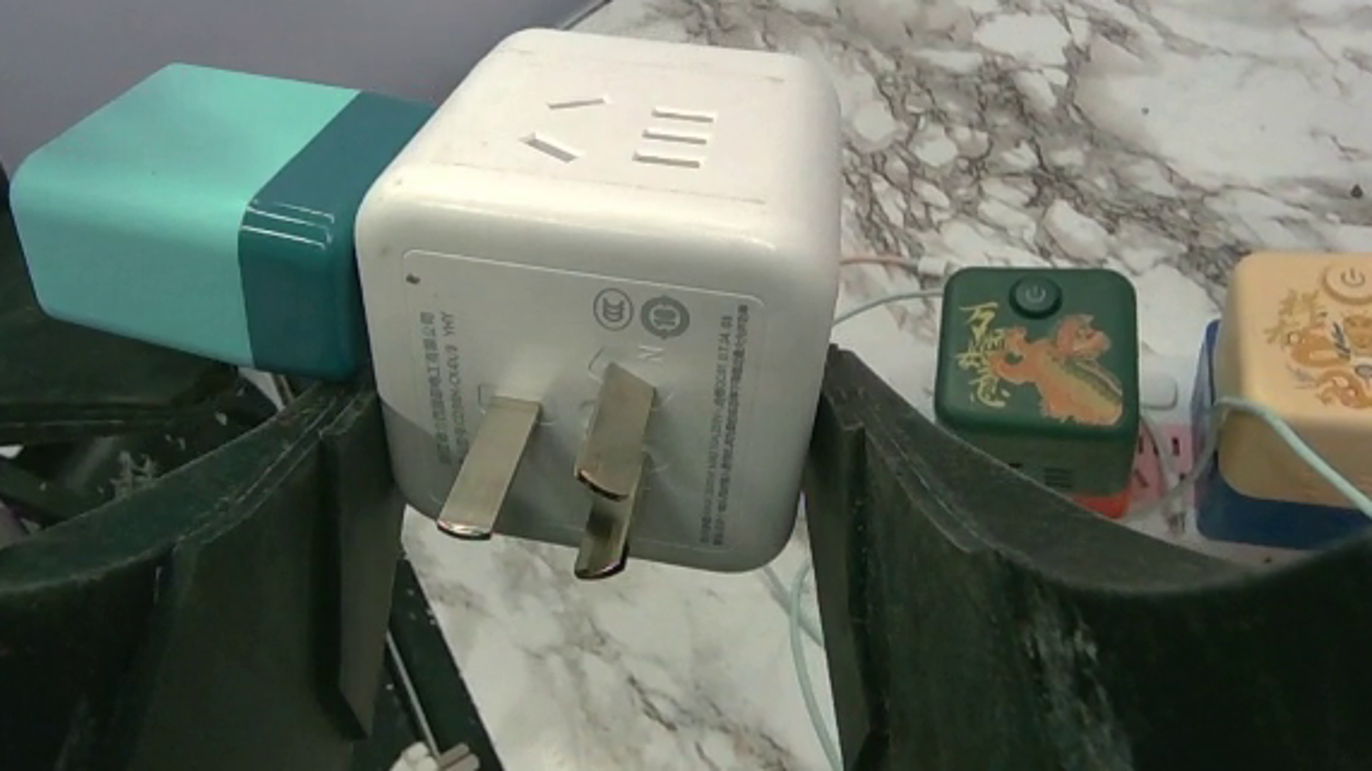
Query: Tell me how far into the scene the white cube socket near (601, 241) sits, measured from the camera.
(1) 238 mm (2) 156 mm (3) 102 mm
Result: 3
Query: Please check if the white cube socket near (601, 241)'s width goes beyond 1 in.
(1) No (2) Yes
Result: 2
